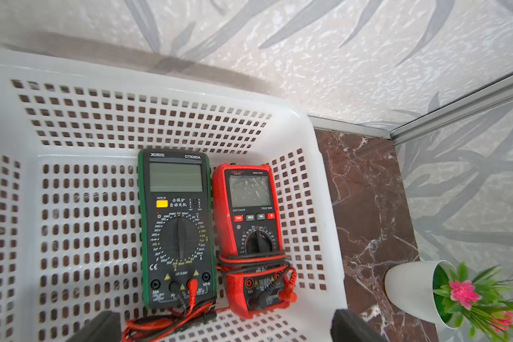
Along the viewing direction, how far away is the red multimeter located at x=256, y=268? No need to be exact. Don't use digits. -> twenty-five centimetres
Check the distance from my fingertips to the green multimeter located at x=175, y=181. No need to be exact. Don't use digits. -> nineteen centimetres
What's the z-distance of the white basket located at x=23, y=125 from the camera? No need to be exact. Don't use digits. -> twenty-one centimetres
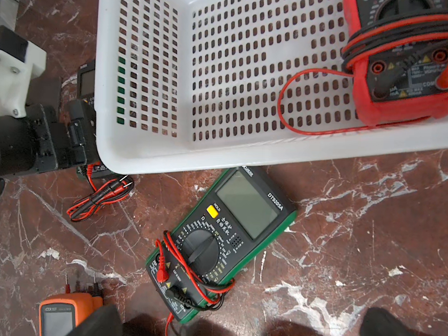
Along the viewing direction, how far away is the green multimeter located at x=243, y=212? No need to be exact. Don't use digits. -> twenty-seven centimetres
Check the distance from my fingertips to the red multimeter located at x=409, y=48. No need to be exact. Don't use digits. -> twenty-one centimetres
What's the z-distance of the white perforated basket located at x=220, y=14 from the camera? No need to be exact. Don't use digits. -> thirty-three centimetres
